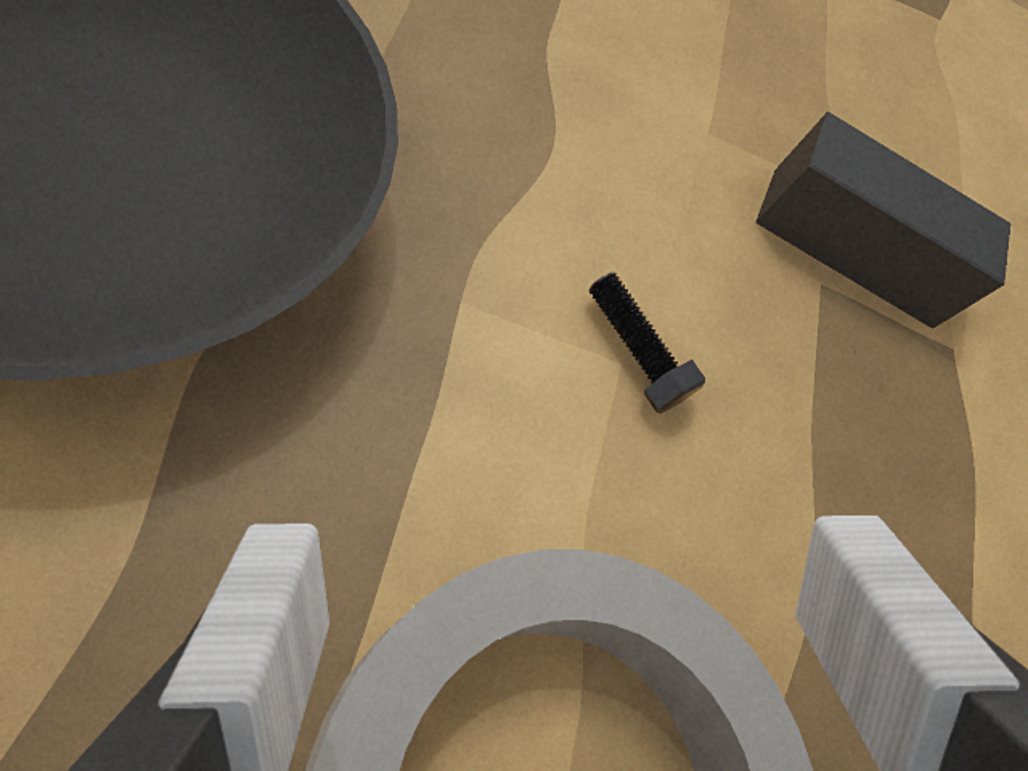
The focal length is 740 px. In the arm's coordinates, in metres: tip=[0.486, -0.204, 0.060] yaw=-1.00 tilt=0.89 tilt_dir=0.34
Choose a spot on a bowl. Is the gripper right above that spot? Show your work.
Bowl: pixel (177, 172)
Going straight down, the gripper lands at: (474, 622)
Gap right in the image ≈ -0.077 m
Gap up in the image ≈ 0.115 m
Image right, in the arm's axes = (cos(yaw), sin(yaw)) = (cos(-1.00), sin(-1.00)) = (0.540, -0.841)
Image up, in the arm's axes = (-sin(yaw), cos(yaw)) = (0.841, 0.540)
Move = gap right × image right + gap up × image up = -0.077 × (0.540, -0.841) + 0.115 × (0.841, 0.540) = (0.055, 0.127) m
Target = tip + move = (0.486, -0.204) + (0.055, 0.127) = (0.541, -0.077) m
Distance to move = √(0.055² + 0.127²) = 0.138 m
Lined up (within 0.02 m)? 0.138 ≥ 0.02, so no
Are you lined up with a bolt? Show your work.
Bolt: pixel (646, 346)
Going straight down, the gripper lands at: (474, 622)
Gap right in the image ≈ 0.053 m
Gap up in the image ≈ 0.077 m
Image right, in the arm's axes = (cos(yaw), sin(yaw)) = (cos(-1.00), sin(-1.00)) = (0.540, -0.841)
Image up, in the arm's axes = (-sin(yaw), cos(yaw)) = (0.841, 0.540)
Move = gap right × image right + gap up × image up = 0.053 × (0.540, -0.841) + 0.077 × (0.841, 0.540) = (0.093, -0.003) m
Target = tip + move = (0.486, -0.204) + (0.093, -0.003) = (0.579, -0.207) m
Distance to move = √(0.093² + (-0.003)²) = 0.093 m
Lined up (within 0.02 m)? 0.093 ≥ 0.02, so no
